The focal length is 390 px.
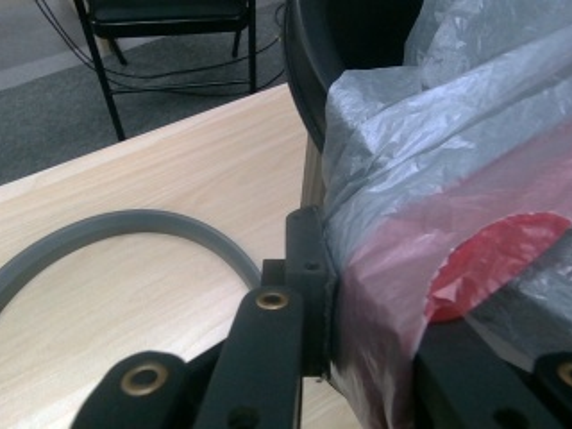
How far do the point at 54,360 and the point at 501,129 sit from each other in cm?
34.4

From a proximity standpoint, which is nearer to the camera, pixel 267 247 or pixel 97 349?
pixel 97 349

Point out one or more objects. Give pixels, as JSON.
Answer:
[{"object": "grey ring", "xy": [15, 276]}]

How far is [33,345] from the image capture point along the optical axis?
308 millimetres

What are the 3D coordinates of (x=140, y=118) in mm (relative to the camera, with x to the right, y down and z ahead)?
(-497, -327, 1321)

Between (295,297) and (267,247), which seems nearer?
(295,297)

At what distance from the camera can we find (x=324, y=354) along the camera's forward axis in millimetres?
83

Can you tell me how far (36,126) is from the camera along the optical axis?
1269 mm

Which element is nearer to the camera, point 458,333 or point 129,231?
point 458,333

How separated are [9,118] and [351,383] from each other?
155.9 cm

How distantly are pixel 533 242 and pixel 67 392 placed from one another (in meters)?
0.335

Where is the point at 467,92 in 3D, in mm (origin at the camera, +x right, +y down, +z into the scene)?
(44, -30, 95)

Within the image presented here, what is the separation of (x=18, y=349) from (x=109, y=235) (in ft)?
0.376

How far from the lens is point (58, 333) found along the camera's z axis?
0.315m

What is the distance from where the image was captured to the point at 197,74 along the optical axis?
1.469 m

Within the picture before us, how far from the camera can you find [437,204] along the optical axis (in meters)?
0.077

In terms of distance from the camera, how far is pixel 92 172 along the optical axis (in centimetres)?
40.1

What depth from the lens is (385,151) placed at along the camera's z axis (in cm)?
9.3
